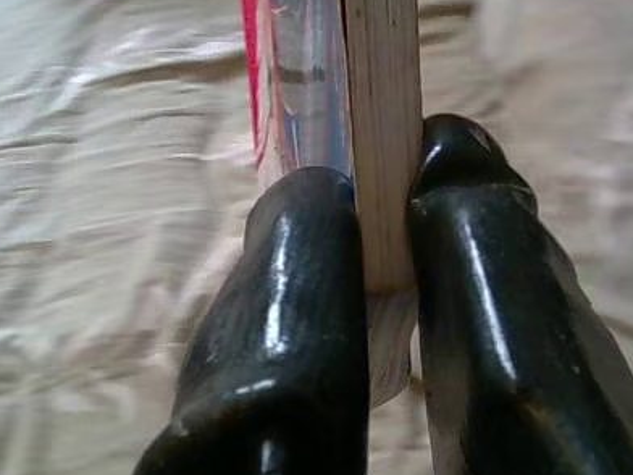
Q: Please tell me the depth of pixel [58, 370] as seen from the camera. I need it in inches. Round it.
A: 19 inches
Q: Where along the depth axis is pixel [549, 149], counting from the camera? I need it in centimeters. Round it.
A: 46 centimeters
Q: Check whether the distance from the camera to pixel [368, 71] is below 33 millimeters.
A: nope
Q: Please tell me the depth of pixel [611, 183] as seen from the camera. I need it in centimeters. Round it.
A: 40 centimeters
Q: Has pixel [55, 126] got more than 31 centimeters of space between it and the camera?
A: yep
